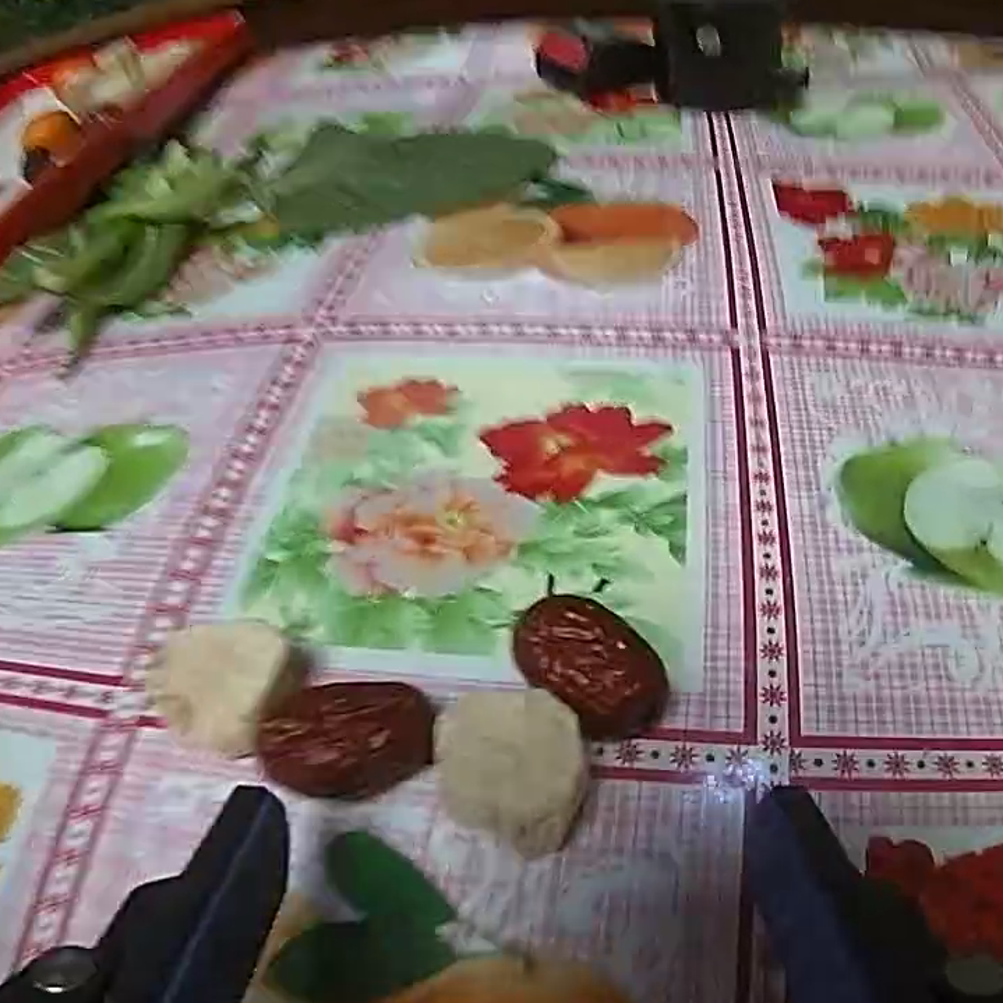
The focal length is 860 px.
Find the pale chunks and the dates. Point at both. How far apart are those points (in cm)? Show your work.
Pale chunks: pixel (509, 770), depth ≈ 11.0 cm
Dates: pixel (339, 735), depth ≈ 11.8 cm
Gap across the image ≈ 2.4 cm
Depth gap = 11.8 - 11.0 = 0.8 cm
Straight-line distance = √(gap across the image² + depth gap²) = √(2.4² + 0.8²) = 2.5 cm
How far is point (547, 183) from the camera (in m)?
0.248
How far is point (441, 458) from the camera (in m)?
0.168
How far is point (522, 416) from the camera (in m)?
0.174
